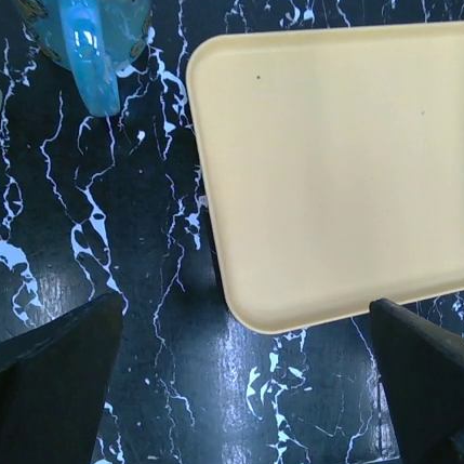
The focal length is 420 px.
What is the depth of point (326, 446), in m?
0.33
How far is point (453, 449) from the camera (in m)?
0.09
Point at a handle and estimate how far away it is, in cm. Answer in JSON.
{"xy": [90, 55], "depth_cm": 21.0}
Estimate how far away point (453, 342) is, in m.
0.10
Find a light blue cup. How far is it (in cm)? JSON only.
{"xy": [92, 31], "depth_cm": 20.7}
